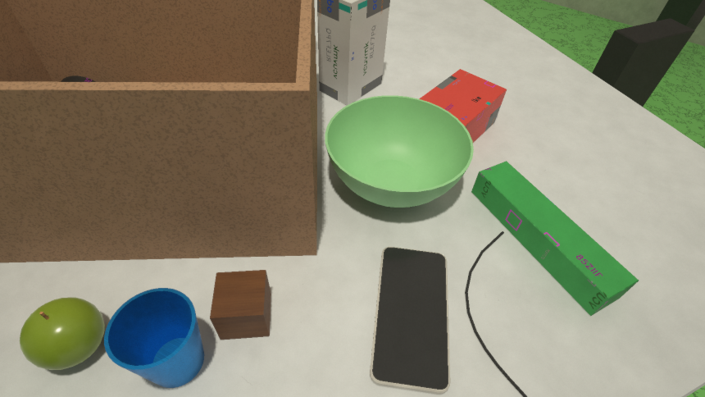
| depth of the box at pixel [552, 238] | 17.8 in. |
| measured depth of the phone at pixel [411, 322] | 16.2 in. |
| depth to the bowl at pixel [397, 149] | 23.1 in. |
| the cup at pixel [156, 337] camera range | 14.9 in. |
| pixel [397, 122] depth (from camera) | 22.9 in. |
| Euclidean distance the phone at pixel [411, 322] to the box at pixel [552, 238] | 7.3 in. |
